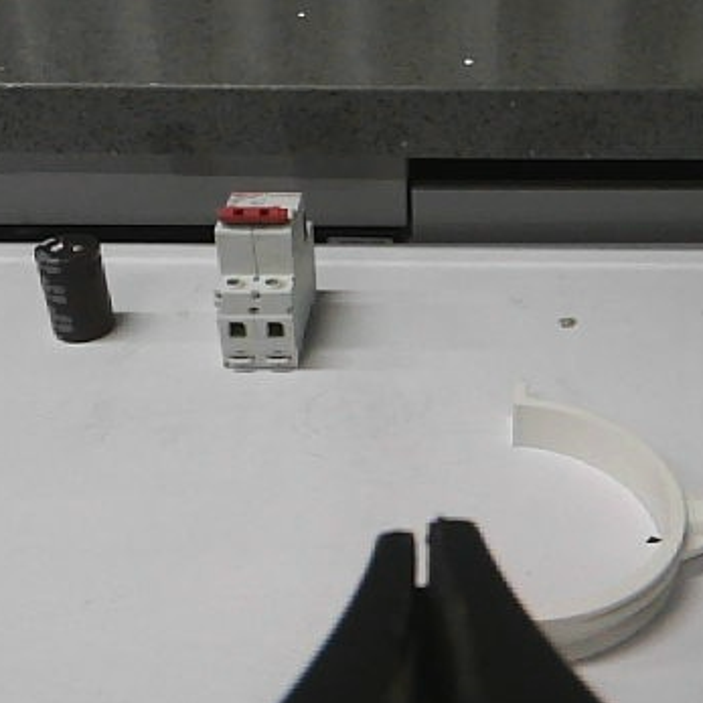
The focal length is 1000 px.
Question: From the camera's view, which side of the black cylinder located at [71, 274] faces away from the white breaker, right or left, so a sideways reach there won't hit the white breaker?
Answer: left

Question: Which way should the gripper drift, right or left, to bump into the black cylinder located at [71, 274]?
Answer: left

